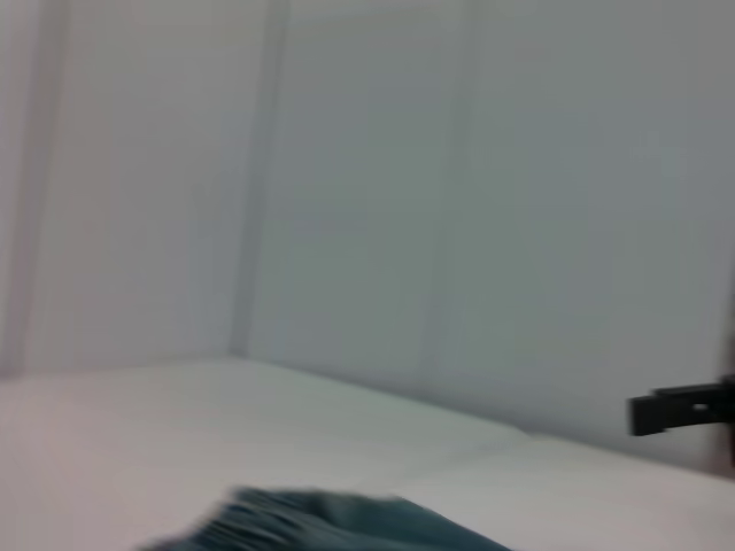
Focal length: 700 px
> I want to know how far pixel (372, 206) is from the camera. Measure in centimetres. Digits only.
108.9
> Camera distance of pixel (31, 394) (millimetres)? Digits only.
875
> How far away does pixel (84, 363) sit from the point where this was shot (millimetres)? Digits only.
1018
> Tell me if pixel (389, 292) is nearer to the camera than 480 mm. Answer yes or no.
no
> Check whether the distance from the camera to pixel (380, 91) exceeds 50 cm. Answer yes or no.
yes
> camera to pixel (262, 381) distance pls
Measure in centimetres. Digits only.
106.0
